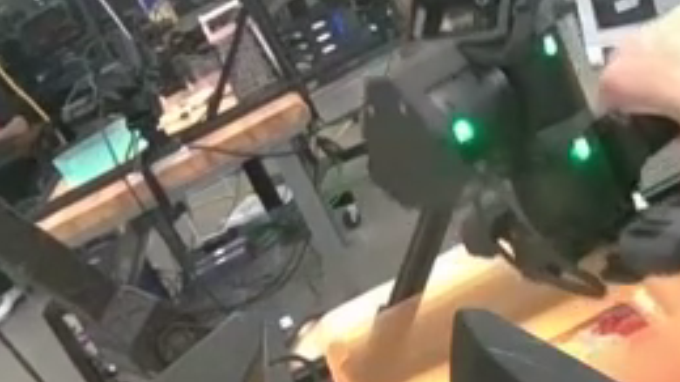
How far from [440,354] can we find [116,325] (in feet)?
0.874

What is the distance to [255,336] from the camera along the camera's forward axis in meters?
0.095

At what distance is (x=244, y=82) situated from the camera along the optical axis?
2210 millimetres

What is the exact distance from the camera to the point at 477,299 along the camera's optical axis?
2.328 ft

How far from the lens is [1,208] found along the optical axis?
0.617m

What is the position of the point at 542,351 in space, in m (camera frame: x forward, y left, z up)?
(0.092, -0.022, -0.017)

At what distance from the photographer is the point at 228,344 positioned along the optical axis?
0.093m

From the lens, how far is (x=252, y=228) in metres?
3.388

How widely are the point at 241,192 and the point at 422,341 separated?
3063 mm

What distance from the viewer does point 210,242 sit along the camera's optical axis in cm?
346.9

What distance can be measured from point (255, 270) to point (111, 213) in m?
1.045

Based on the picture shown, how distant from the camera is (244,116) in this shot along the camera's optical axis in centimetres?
208.6

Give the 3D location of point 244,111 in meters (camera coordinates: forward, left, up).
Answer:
(2.102, 0.241, 0.198)

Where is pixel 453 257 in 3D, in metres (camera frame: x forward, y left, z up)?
(0.773, -0.101, -0.060)

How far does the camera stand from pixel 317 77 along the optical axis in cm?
216.1
